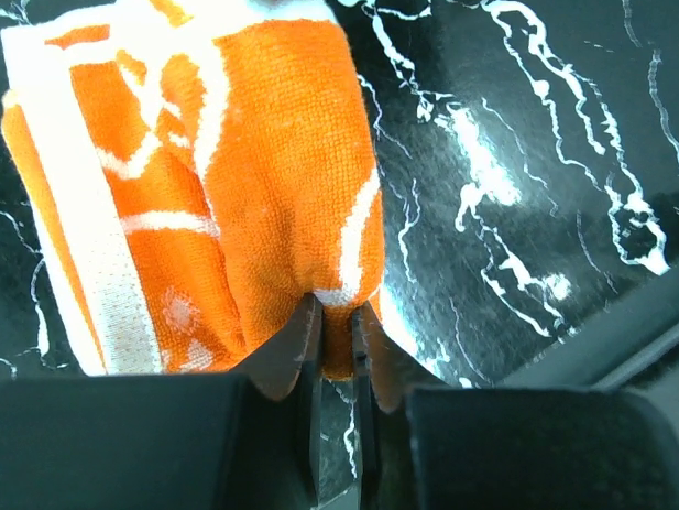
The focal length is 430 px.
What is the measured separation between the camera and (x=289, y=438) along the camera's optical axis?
6.2cm

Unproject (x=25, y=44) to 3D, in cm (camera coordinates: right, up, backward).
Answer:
(-10.7, 7.2, -14.6)

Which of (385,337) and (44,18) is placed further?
(44,18)

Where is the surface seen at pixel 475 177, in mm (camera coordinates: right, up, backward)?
(59, 33, -183)

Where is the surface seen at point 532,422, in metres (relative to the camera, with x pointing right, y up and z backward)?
(0.015, -0.013, -0.032)

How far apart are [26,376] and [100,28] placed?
0.435ft

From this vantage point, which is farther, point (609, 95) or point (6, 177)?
point (609, 95)

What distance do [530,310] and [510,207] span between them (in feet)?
0.153

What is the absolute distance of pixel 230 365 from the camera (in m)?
0.154

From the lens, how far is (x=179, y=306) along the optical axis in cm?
14.7

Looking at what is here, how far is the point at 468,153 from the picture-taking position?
182mm

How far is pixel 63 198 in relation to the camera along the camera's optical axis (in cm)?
14.0

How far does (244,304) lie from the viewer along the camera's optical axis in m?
0.139

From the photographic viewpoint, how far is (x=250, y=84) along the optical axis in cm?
11.9

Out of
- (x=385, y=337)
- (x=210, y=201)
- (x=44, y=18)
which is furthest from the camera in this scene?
(x=44, y=18)

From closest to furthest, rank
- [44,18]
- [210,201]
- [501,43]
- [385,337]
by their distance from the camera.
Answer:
[385,337] < [210,201] < [44,18] < [501,43]

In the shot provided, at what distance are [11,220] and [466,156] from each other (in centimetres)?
18.1

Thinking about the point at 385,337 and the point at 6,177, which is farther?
the point at 6,177

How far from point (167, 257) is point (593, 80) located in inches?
7.61

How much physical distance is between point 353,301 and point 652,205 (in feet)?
0.523

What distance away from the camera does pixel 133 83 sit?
13.9cm

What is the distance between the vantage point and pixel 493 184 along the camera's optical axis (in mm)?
184
